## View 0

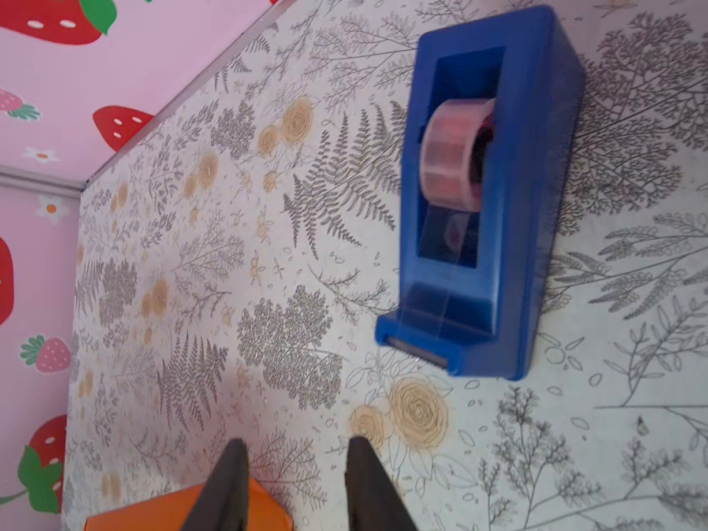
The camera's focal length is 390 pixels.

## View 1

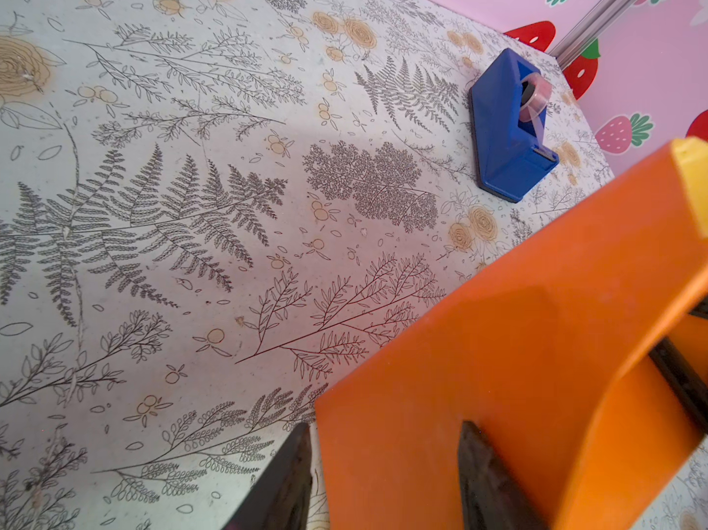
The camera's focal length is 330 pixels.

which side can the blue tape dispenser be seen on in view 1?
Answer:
right
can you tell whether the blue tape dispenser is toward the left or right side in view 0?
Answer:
right
